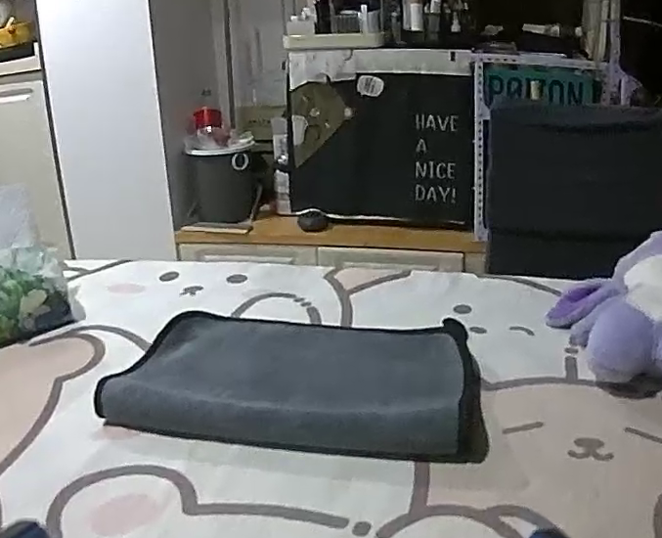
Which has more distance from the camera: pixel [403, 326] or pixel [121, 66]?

pixel [121, 66]

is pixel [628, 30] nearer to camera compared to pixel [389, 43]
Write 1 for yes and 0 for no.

1

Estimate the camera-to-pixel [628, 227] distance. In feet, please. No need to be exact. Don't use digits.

five feet

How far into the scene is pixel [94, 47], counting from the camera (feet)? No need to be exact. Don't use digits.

eight feet

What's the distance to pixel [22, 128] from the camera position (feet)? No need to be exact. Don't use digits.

eight feet

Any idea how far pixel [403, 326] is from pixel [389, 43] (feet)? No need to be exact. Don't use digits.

six feet

